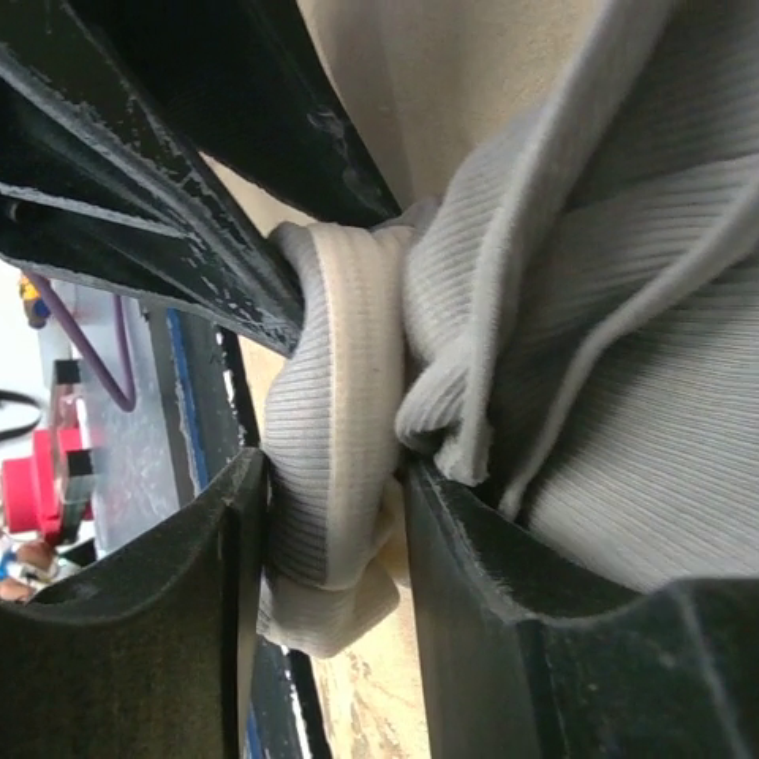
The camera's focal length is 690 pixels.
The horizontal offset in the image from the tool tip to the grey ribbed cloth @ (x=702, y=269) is 0.049 m to the right.
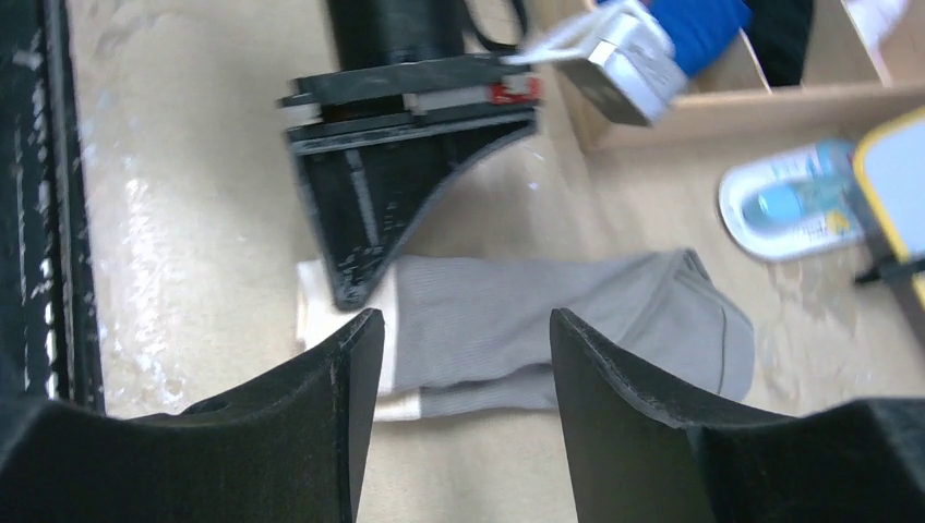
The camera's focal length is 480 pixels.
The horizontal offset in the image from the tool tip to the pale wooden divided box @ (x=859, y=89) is 0.265 m to the right.
